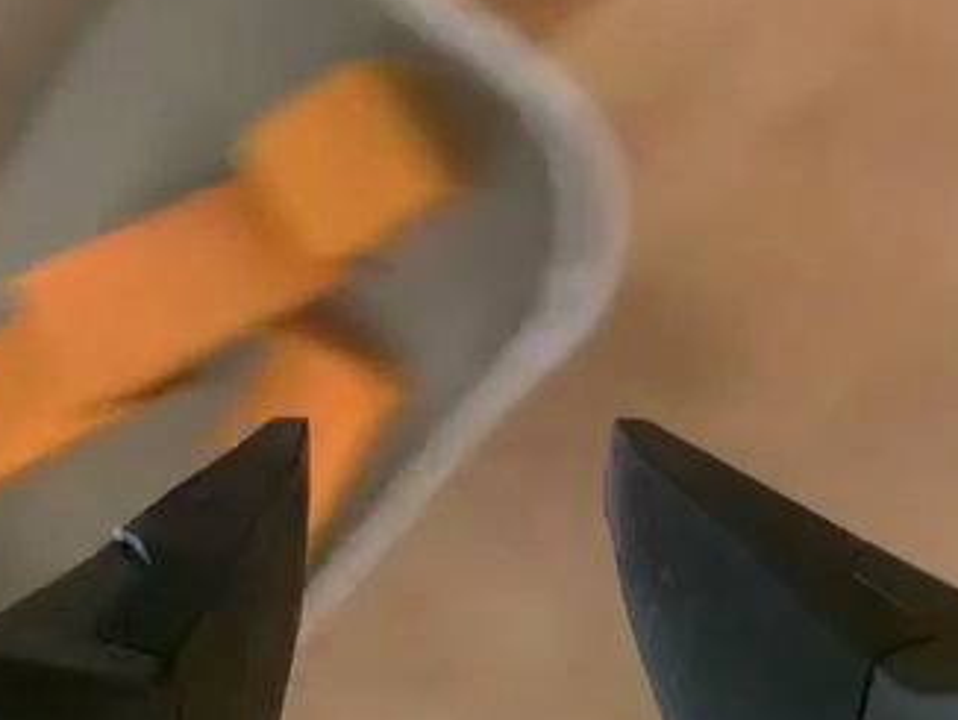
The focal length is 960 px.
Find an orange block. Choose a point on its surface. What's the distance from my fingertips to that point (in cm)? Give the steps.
Where the fingertips would meet: at (474, 469), depth ≈ 11.0 cm
Orange block: at (342, 171), depth ≈ 17.7 cm
Forward = object depth - fingertip depth = 17.7 - 11.0 = 6.7 cm
Right of the fingertips ≈ -1.8 cm
Down from the fingertips ≈ -4.3 cm
Distance = sqrt(forward^2 + right^2 + down^2) = sqrt(6.7^2 + (-1.8)^2 + (-4.3)^2) = 8.2 cm
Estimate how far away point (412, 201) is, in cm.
17.5
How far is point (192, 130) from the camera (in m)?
0.220
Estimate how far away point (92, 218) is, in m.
0.230
